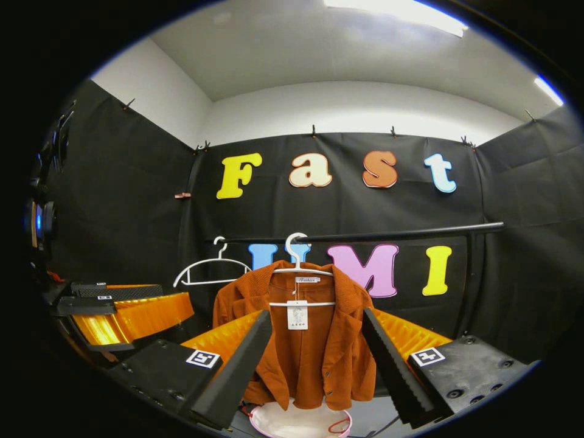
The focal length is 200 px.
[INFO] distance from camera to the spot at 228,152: 45.1 inches.
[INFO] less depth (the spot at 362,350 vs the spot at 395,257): The spot at 362,350.
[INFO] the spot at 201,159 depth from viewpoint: 46.3 inches.
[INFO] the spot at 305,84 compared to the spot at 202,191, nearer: The spot at 202,191.
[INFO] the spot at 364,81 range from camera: 63.9 inches.
